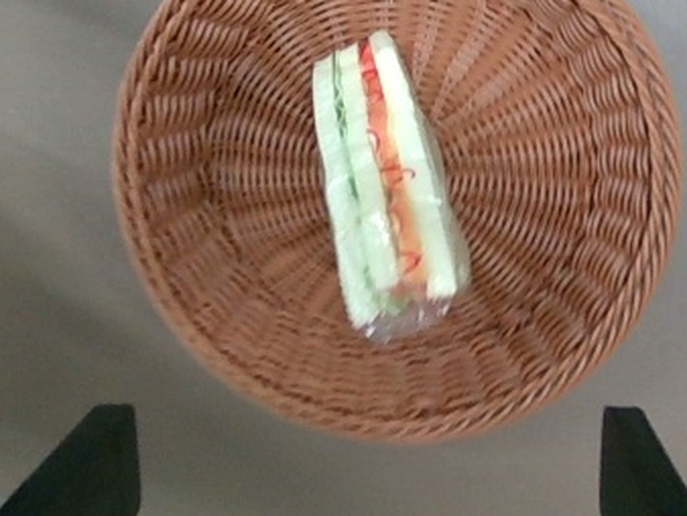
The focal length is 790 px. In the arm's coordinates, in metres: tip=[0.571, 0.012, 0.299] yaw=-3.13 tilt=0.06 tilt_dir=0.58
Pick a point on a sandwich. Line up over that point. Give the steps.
Sandwich: at (385, 185)
Where the gripper would land: (427, 194)
Gap right in the image ~ -0.020 m
Gap up in the image ~ 0.002 m
Image right, in the arm's axes = (cos(yaw), sin(yaw)) = (cos(-3.13), sin(-3.13)) = (-1.000, -0.012)
Image up, in the arm's axes = (-sin(yaw), cos(yaw)) = (0.012, -1.000)
Move = gap right * image right + gap up * image up = -0.020 * (-1.000, -0.012) + 0.002 * (0.012, -1.000) = (0.020, -0.002) m
New position = tip + move = (0.571, 0.012) + (0.020, -0.002) = (0.591, 0.010) m
Length of the move = sqrt(0.020**2 + (-0.002)**2) = 0.02010 m
Lined up already (within 0.02 m)? 0.02010 >= 0.02, so no
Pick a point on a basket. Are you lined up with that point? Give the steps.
Basket: at (592, 277)
Where the gripper would land: (427, 194)
Gap right in the image ~ 0.086 m
Gap up in the image ~ -0.063 m
Image right, in the arm's axes = (cos(yaw), sin(yaw)) = (cos(-3.13), sin(-3.13)) = (-1.000, -0.012)
Image up, in the arm's axes = (-sin(yaw), cos(yaw)) = (0.012, -1.000)
Move = gap right * image right + gap up * image up = 0.086 * (-1.000, -0.012) + (-0.063) * (0.012, -1.000) = (-0.087, 0.062) m
New position = tip + move = (0.571, 0.012) + (-0.087, 0.062) = (0.484, 0.074) m
Length of the move = sqrt((-0.087)**2 + 0.062**2) = 0.107 m
Lined up (within 0.02 m)? 0.107 >= 0.02, so no
